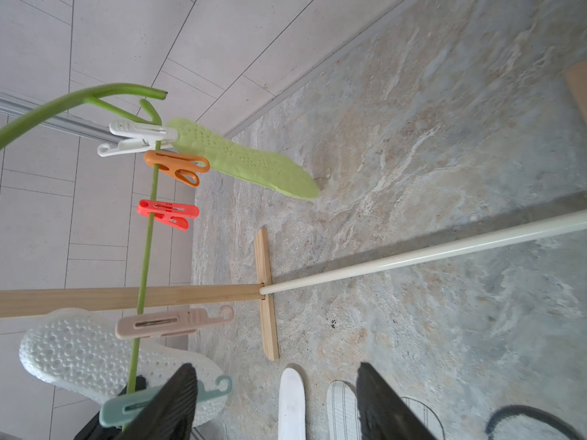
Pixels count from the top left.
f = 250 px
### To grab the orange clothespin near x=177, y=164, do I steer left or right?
left

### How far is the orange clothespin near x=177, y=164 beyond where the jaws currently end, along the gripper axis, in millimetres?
167

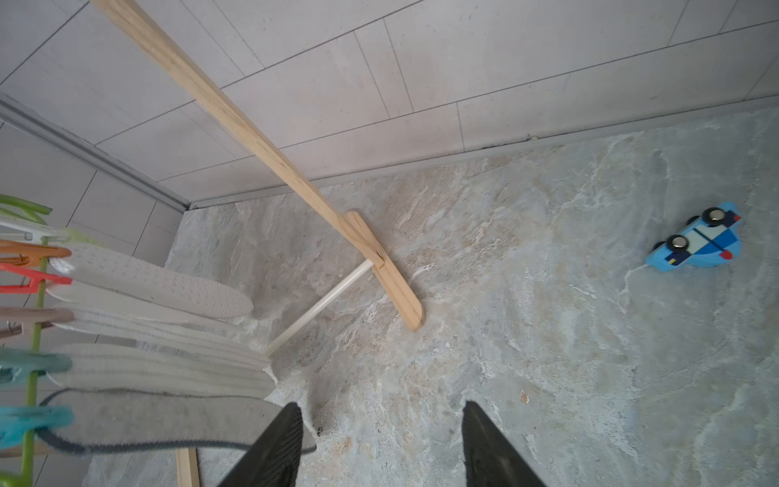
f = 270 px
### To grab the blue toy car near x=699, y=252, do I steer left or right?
right

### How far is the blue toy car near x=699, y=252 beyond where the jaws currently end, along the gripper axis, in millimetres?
178

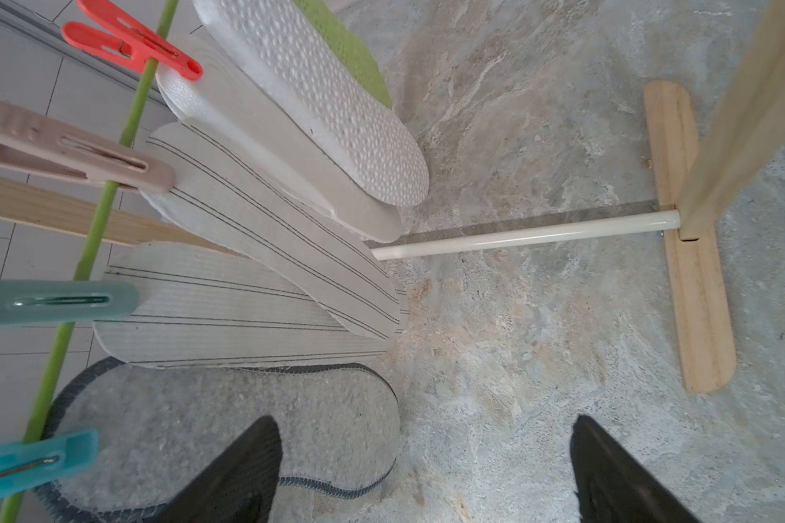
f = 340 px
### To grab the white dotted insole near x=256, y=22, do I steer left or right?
left

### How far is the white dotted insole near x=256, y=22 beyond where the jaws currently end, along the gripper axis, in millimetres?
154

